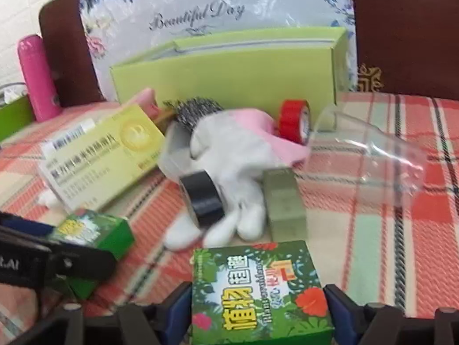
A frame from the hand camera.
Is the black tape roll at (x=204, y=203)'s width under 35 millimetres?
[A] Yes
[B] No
[A]
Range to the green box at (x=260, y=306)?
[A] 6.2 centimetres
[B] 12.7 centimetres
[B]
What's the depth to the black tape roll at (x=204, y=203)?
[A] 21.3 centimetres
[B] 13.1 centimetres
[A]
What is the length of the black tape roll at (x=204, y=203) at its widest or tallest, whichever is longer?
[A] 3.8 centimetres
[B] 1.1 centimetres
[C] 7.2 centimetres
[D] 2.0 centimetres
[A]
